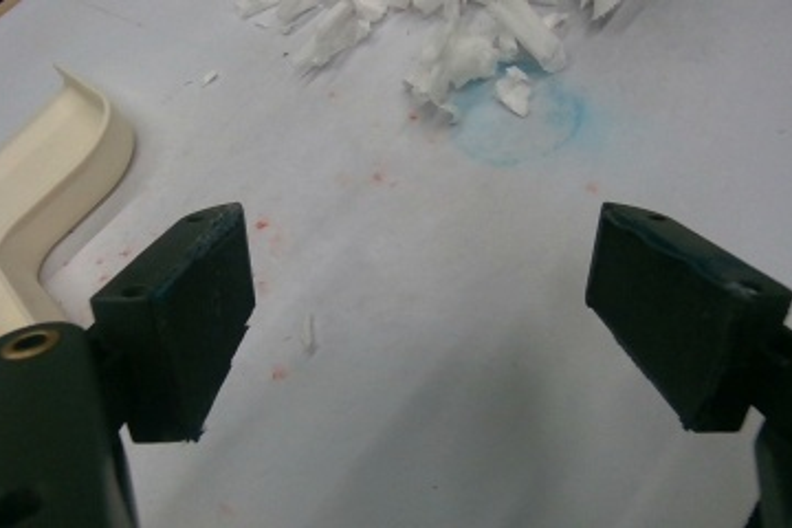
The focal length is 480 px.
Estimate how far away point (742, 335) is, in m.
0.07
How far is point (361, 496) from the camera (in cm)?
12.0
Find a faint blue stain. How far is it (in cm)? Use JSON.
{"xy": [507, 139], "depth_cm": 16.3}
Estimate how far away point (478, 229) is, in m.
0.15
